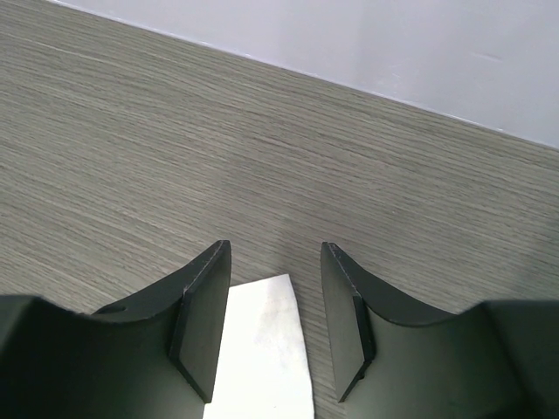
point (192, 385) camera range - 0.088 m
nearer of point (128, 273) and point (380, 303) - point (380, 303)
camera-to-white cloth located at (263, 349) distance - 0.203 m
